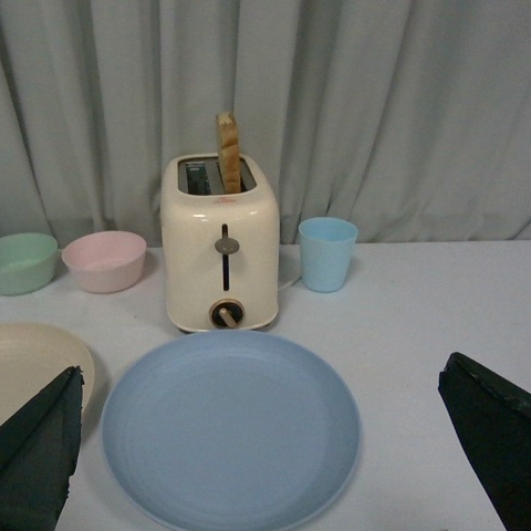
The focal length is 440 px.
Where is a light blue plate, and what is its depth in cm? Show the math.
Position in the image: (230, 425)
Edge pixels: (102, 430), (360, 430)
Span in pixels = 360 − 102 = 258 px
Physical span ≈ 21.8 cm
Distance from the camera = focal length × physical span ÷ span in pixels = 440 × 21.8 ÷ 258 = 37.2 cm
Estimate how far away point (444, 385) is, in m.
0.10
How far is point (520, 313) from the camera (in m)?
0.54
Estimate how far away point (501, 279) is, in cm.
60.7
